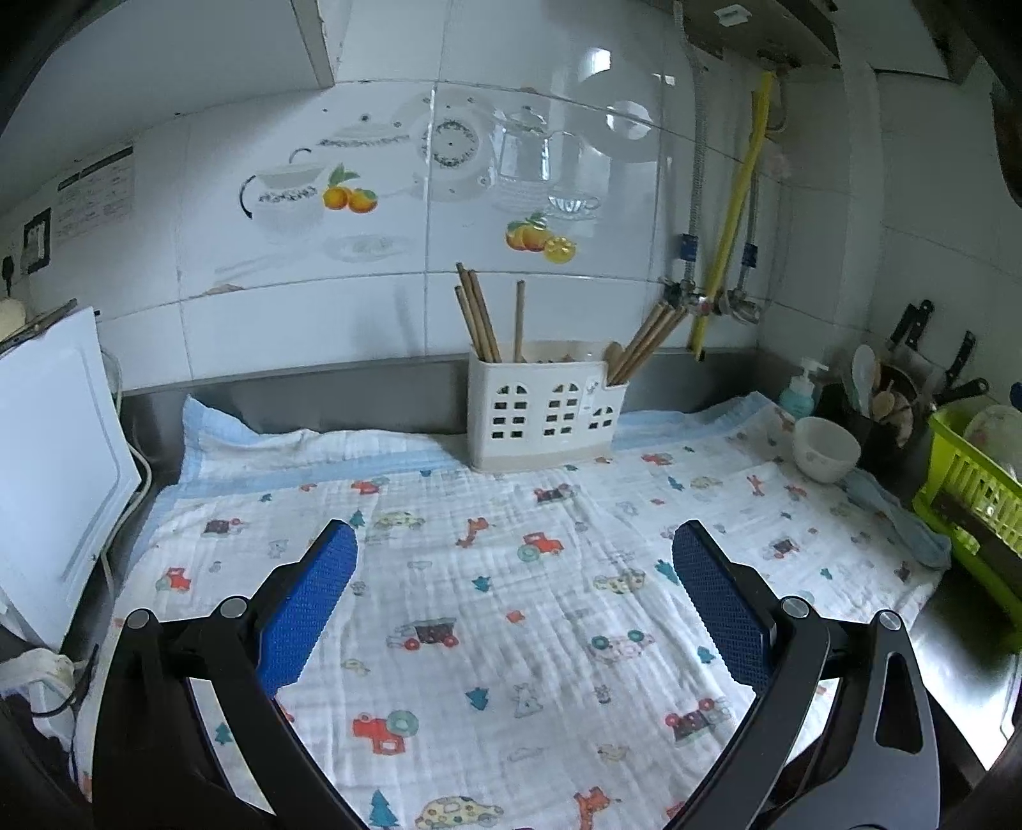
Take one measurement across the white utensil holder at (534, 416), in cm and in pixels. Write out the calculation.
Actual span ≈ 15.4 cm
Edges: (544, 341), (550, 466)
Span in pixels = √((550 − 544)² + (466 − 341)²) = 125 px
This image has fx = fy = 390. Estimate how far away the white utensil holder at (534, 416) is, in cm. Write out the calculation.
Distance = focal length × actual span ÷ span in pixels = 390 × 15.4 ÷ 125 = 48.0 cm
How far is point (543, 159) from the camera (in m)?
0.427
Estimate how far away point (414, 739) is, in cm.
18.3
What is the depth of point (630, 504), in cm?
42.6
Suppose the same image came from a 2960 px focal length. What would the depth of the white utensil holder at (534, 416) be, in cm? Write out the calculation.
Distance = focal length × actual span ÷ span in pixels = 2960 × 15.4 ÷ 125 = 364.7 cm
